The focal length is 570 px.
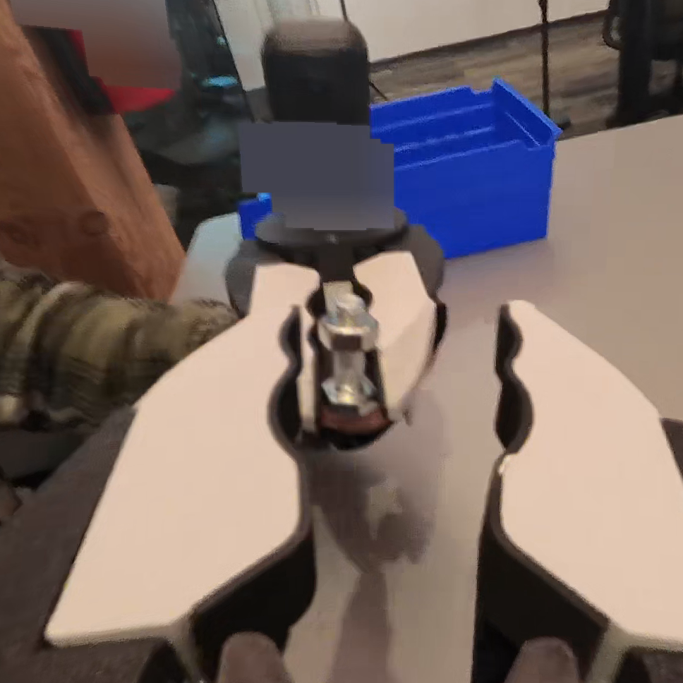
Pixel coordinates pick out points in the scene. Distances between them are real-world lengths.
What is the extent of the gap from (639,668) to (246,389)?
0.068 meters

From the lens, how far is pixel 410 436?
0.371 metres

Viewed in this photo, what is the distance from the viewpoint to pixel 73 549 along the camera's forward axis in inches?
2.87

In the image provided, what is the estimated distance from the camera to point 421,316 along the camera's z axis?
206 mm

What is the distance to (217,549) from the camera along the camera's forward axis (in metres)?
0.071

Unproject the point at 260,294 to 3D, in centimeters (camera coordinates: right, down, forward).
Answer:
(-3.0, -1.9, 23.0)

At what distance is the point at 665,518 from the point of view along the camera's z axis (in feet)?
0.230

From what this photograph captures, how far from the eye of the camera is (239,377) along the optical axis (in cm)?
10.2

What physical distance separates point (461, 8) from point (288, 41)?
5.117 meters

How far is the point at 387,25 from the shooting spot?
461.1 centimetres

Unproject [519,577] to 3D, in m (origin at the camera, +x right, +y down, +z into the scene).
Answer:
(0.022, 0.029, 0.067)

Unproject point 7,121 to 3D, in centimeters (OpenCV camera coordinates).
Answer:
(-37.9, -25.5, 71.1)

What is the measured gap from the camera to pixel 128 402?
0.401 m

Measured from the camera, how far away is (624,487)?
0.075 metres
